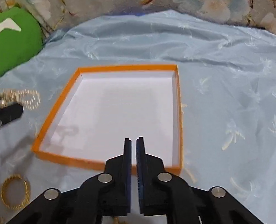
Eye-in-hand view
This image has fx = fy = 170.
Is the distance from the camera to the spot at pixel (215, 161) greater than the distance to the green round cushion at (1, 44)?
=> no
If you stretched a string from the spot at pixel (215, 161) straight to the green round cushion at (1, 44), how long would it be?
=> approx. 68.8 centimetres
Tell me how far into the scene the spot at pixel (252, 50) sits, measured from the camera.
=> approx. 32.5 centimetres
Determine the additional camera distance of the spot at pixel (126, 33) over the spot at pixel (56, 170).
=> approx. 20.5 centimetres
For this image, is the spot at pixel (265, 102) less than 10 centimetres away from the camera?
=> no
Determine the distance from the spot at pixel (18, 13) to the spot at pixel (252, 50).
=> approx. 78.6 centimetres
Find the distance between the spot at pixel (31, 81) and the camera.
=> approx. 39.6 centimetres
